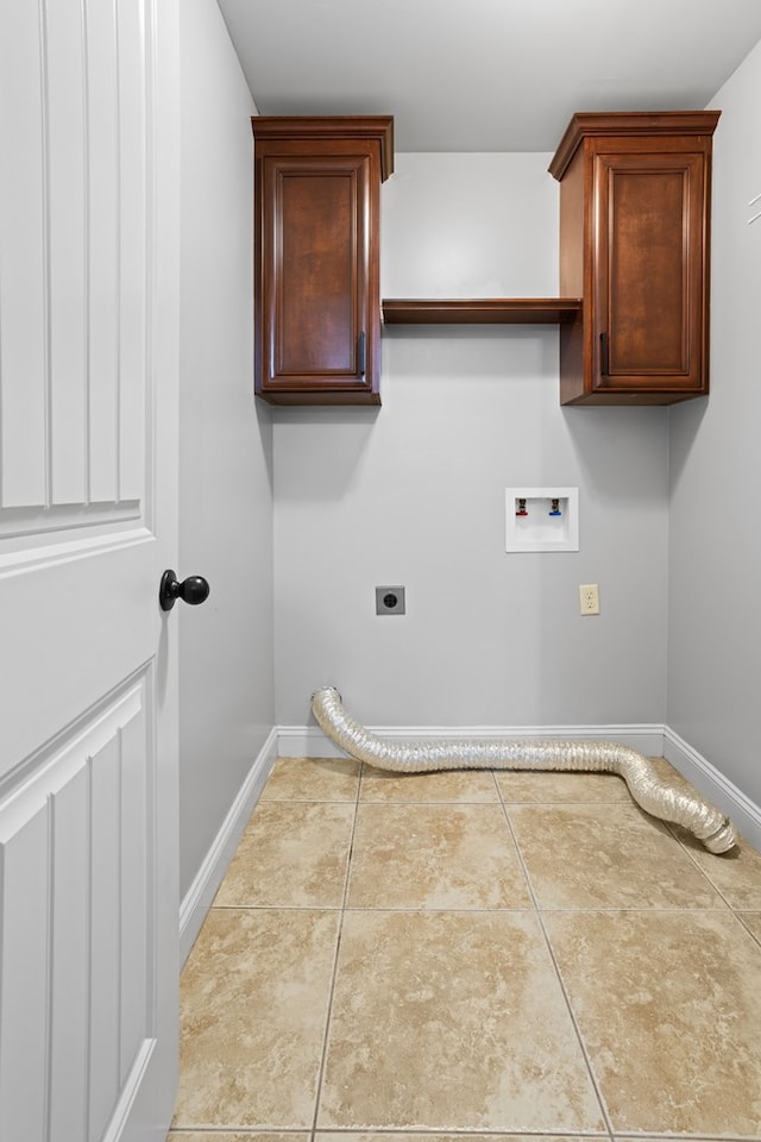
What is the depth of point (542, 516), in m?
2.762
